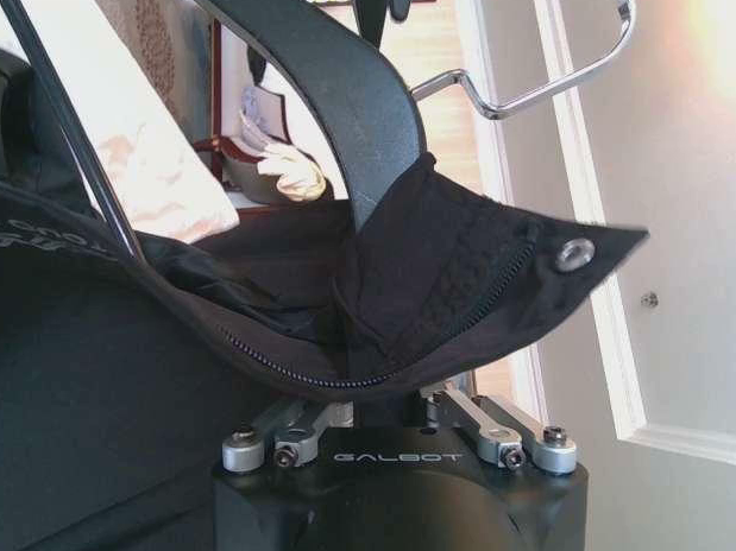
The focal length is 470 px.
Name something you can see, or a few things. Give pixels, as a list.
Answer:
- hanger (331, 76)
- metal snap (571, 254)

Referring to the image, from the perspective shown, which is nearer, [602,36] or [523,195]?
[602,36]

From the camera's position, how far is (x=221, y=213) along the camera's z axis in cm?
158.0

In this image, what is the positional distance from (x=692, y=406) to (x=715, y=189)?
3.368 ft

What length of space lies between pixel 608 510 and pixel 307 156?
297.7 cm

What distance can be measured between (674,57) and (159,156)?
233.8 centimetres

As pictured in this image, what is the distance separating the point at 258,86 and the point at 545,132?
2470mm

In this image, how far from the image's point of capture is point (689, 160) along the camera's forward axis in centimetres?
215.0

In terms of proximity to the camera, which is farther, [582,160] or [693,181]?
[582,160]

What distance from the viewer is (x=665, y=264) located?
234.3 centimetres

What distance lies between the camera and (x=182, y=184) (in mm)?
1223

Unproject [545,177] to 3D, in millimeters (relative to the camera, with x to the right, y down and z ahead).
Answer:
(1269, -703, 3354)

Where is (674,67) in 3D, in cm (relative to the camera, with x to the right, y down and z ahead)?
(143.4, -97.6, 219.1)

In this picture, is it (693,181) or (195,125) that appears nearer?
(693,181)

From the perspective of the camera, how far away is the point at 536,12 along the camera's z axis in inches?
128.45

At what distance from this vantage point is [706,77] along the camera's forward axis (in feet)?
6.63

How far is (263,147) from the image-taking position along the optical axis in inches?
127.49

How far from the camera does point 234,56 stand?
3.41 metres
